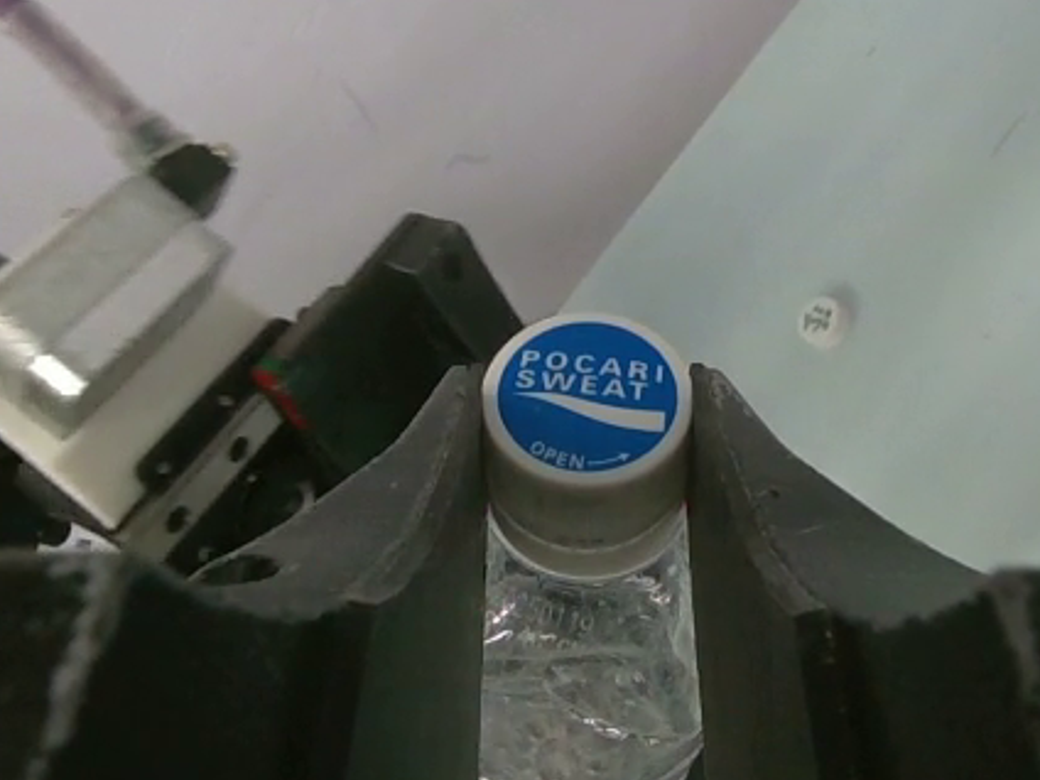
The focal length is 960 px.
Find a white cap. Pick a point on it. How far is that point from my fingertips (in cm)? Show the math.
Where the fingertips would meet: at (594, 391), depth ≈ 14.9 cm
White cap: at (587, 401), depth ≈ 12.4 cm
Ahead = object depth - fingertip depth = 12.4 - 14.9 = -2.5 cm
Right of the fingertips ≈ -0.1 cm
Down from the fingertips ≈ -0.2 cm
Distance = √(ahead² + right² + down²) = √((-2.5)² + (-0.1)² + (-0.2)²) = 2.5 cm
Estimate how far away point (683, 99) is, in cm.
80.1
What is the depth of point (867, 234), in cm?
58.4
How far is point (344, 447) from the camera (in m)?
0.236
